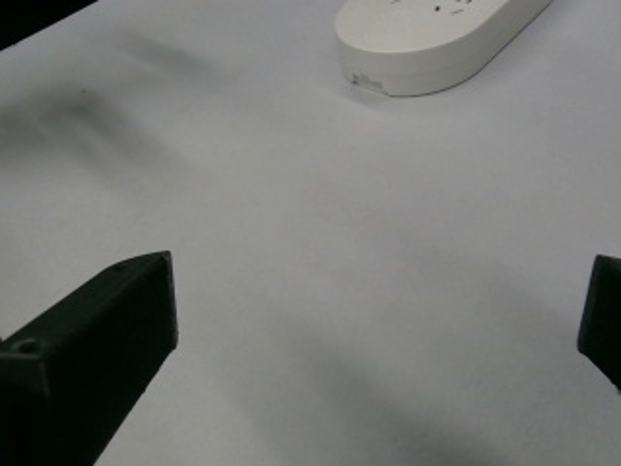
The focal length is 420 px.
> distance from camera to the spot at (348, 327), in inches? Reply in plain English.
The spot at (348, 327) is at a depth of 6.9 inches.
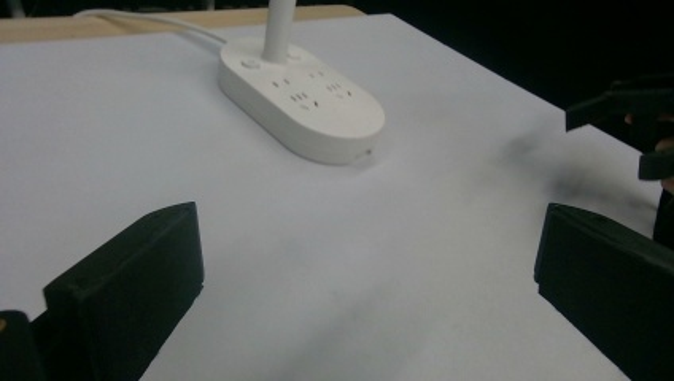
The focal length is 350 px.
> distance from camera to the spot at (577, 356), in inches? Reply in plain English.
The spot at (577, 356) is at a depth of 8.8 inches.
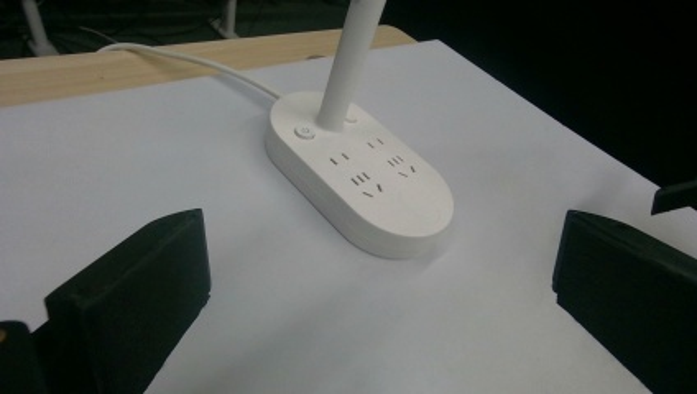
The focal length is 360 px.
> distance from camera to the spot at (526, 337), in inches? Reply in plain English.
The spot at (526, 337) is at a depth of 10.1 inches.
